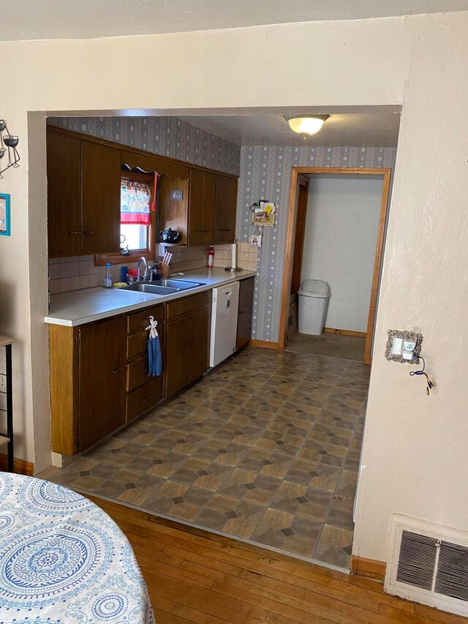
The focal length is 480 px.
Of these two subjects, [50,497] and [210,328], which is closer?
[50,497]

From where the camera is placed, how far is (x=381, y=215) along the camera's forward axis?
16.9ft

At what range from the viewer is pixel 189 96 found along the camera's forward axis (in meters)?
2.08

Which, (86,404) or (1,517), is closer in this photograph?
(1,517)

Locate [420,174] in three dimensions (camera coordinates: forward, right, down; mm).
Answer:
(1845, 723, -532)

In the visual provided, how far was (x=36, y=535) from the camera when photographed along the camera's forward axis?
1241mm

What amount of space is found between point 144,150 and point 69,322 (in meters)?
1.74

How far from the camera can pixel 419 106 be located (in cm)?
180

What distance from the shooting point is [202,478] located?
289cm

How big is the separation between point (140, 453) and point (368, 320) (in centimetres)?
320

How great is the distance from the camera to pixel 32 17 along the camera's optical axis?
6.63ft

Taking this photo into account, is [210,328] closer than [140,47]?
No

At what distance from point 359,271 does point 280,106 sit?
16.2ft

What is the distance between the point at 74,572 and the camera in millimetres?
1112

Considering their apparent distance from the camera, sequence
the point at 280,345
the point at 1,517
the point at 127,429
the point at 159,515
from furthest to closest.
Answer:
the point at 280,345 > the point at 127,429 > the point at 159,515 > the point at 1,517

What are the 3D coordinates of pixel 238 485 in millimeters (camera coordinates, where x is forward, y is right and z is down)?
(2848, 28, 1036)

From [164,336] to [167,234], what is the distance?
122cm

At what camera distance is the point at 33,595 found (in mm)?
1045

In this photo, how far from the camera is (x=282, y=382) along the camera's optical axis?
4.65 m

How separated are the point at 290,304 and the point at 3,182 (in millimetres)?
4429

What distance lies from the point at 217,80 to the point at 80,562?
184 cm

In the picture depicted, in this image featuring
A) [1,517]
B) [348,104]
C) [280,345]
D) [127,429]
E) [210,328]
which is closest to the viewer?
[1,517]

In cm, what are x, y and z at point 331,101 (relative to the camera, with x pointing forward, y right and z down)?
(189, 39, -84)
